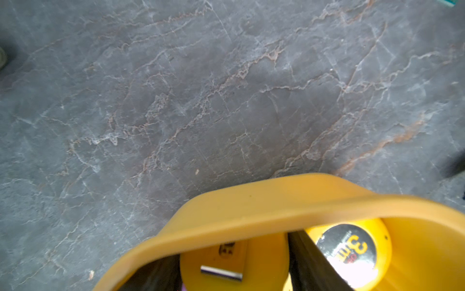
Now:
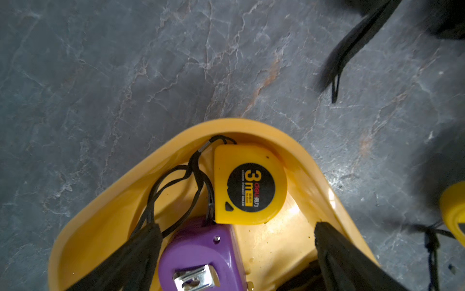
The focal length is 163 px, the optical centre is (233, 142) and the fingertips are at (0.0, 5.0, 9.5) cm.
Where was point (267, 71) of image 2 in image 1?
[405, 128]
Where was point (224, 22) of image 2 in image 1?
[389, 53]
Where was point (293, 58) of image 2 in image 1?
[437, 129]
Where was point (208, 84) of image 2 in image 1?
[337, 108]
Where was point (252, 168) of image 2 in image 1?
[361, 236]
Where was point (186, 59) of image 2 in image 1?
[327, 69]
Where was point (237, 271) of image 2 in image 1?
out of view
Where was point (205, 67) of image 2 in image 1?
[343, 89]
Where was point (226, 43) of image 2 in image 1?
[378, 76]
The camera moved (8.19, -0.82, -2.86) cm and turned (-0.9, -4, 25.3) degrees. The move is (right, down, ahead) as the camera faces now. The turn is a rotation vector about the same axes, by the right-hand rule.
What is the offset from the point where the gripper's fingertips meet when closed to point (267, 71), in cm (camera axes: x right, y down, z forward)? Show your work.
In image 1: (405, 128)
Lens distortion: small
Corrected for the turn = (405, 128) rotated by (0.9, 4, -25.3) degrees = (406, 43)
Shift in x = 406 - 267 = 139 px
Pixels from centre = 406 - 233 = 173 px
Depth = (focal length * move right - pixels from centre * move ahead) / shift = (163 * 8.19 - 173 * (-2.86)) / 139 = (1334.97 - (-494.78)) / 139 = 1829.75 / 139 = 13.2 cm
Right of the camera ~ 2.8 cm
Down from the camera ~ -5.3 cm
From the fingertips = (right, down, depth) - fingertips = (2.8, -5.3, 13.2) - (0.0, 5.0, 9.5) = (2.8, -10.3, 3.7) cm
Between the fingers? no
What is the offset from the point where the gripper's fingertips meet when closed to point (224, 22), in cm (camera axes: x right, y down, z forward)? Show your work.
In image 1: (389, 53)
Lens distortion: small
Corrected for the turn = (389, 53) rotated by (0.9, 4, -25.3) degrees = (355, -21)
Shift in x = 355 - 224 = 131 px
Pixels from centre = 355 - 233 = 122 px
Depth = (focal length * move right - pixels from centre * move ahead) / shift = (163 * 8.19 - 122 * (-2.86)) / 131 = (1334.97 - (-348.92)) / 131 = 1683.89 / 131 = 12.9 cm
Right of the camera ~ -0.7 cm
Down from the camera ~ -8.9 cm
From the fingertips = (right, down, depth) - fingertips = (-0.7, -8.9, 12.9) - (0.0, 5.0, 9.5) = (-0.7, -13.9, 3.4) cm
Between the fingers? no
